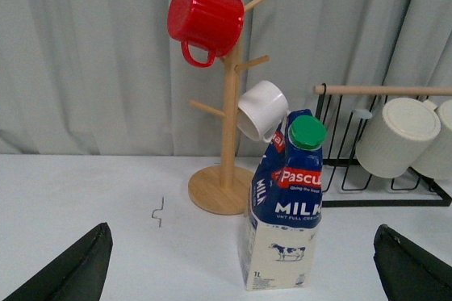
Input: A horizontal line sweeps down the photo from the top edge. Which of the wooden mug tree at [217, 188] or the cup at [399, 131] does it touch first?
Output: the cup
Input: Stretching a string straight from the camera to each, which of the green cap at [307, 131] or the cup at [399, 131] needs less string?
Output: the green cap
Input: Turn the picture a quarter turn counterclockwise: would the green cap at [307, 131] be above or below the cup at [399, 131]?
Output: below
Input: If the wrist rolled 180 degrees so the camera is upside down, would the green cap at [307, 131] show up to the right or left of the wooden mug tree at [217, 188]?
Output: left
